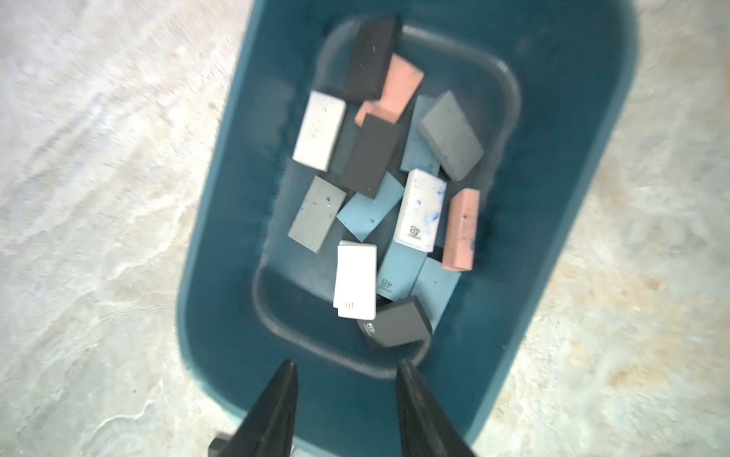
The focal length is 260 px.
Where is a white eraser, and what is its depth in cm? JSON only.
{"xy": [354, 281], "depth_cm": 16.4}
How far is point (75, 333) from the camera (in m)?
0.22
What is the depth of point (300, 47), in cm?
15.4
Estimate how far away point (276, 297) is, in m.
0.19
